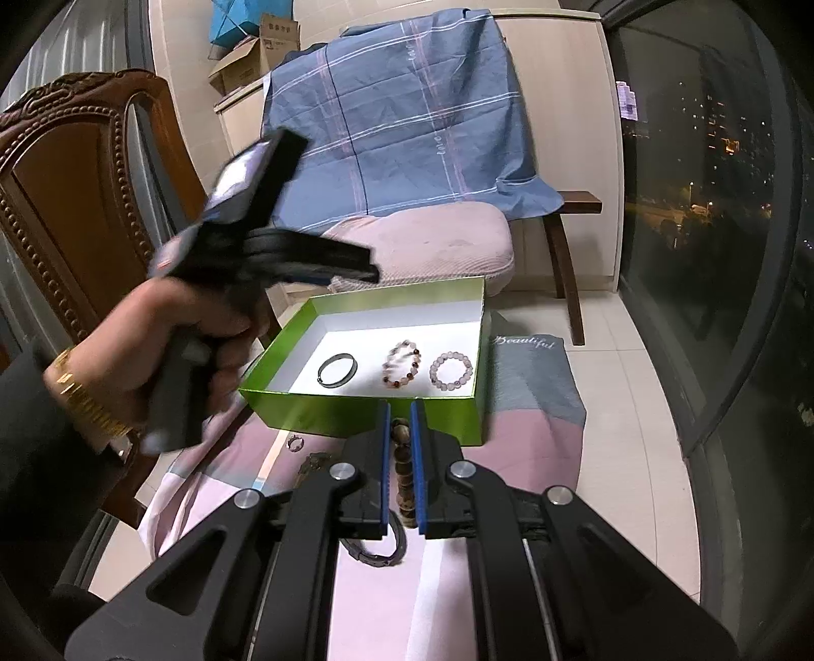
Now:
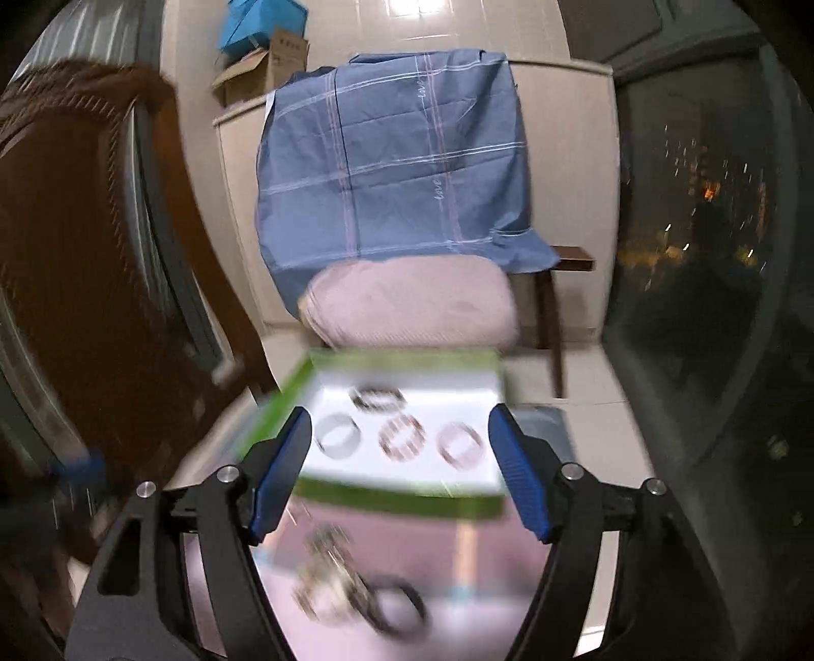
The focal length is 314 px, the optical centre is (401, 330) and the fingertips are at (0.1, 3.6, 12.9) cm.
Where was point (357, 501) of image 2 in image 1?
[349, 426]
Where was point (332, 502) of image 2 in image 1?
[328, 430]
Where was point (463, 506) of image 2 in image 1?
[451, 425]
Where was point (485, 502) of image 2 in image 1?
[471, 423]
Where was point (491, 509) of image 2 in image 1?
[476, 429]
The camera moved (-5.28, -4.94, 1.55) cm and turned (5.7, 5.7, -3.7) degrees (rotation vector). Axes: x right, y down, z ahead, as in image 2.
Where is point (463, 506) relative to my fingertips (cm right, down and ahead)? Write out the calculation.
Match in image 1: (451, 425)
Lens distortion: too large to triangulate
Depth ≈ 24.2 cm
Right of the camera ≈ 5.5 cm
Down from the camera ≈ 15.5 cm
Offset = (right, down, depth) - fingertips = (5.5, 15.5, 24.2) - (0.1, 3.6, 12.9) = (5.4, 11.9, 11.3) cm
Between the fingers? no
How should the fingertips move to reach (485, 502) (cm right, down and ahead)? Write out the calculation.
Match in image 1: (471, 423)
Lens distortion: too large to triangulate
Depth ≈ 23.3 cm
Right of the camera ≈ 7.2 cm
Down from the camera ≈ 14.7 cm
Offset = (right, down, depth) - fingertips = (7.2, 14.7, 23.3) - (0.1, 3.6, 12.9) = (7.1, 11.1, 10.4) cm
Between the fingers? no
